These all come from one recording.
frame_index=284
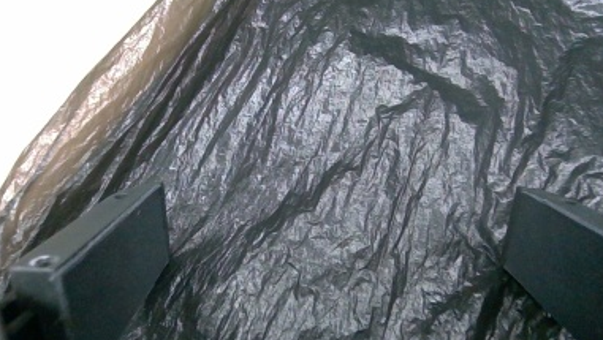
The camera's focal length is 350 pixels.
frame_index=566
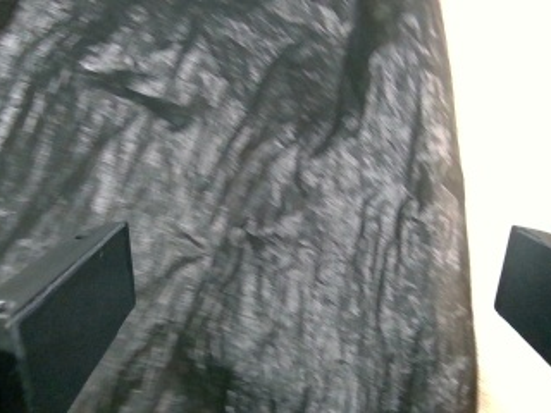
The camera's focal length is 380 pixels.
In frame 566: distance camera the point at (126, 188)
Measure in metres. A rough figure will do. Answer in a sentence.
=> The point at (126, 188) appears at a camera distance of 0.13 meters.
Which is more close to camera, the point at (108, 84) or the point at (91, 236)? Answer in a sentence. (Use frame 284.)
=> Of the two, the point at (108, 84) and the point at (91, 236), the one nearest the camera is the point at (91, 236).
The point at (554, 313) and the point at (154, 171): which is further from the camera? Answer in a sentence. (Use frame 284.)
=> Checking the point at (554, 313) against the point at (154, 171), the farther from the camera turns out to be the point at (154, 171).
